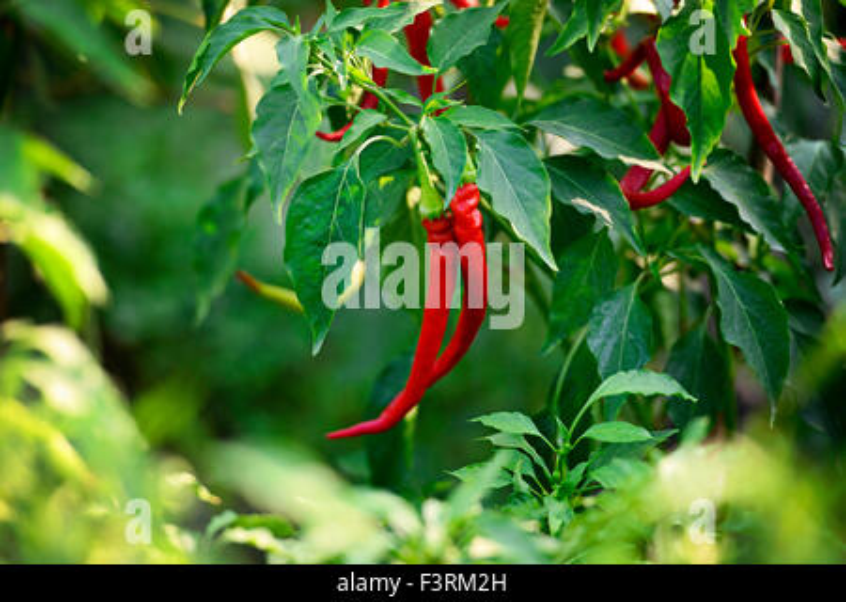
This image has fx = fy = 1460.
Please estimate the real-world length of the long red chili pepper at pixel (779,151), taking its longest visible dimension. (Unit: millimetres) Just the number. 115
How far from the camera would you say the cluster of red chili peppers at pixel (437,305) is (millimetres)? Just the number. 653
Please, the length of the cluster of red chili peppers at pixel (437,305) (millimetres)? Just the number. 115
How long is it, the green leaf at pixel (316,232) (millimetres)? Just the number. 76
